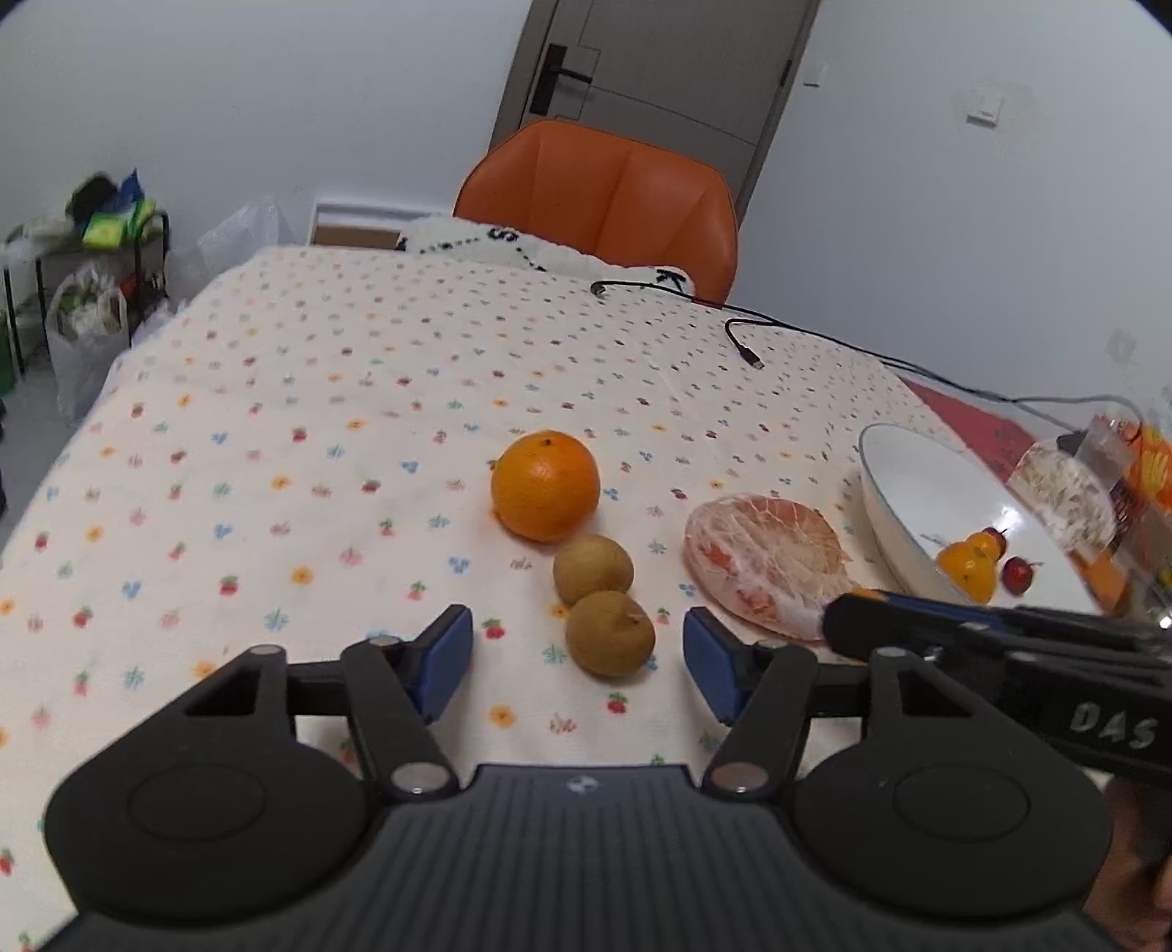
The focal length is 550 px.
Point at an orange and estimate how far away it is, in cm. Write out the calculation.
Location: (547, 491)
Edge pixels: (505, 526), (584, 447)
Apparent size = √((584 - 505)² + (526 - 447)²) = 112 px
Actual size ≈ 4.2 cm
Depth = focal length × actual size / apparent size = 550 × 4.2 / 112 = 20.6 cm
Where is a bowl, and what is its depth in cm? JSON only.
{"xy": [925, 497], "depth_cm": 32.2}
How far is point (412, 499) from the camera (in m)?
0.21
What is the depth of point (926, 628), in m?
0.12
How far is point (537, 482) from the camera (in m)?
0.19
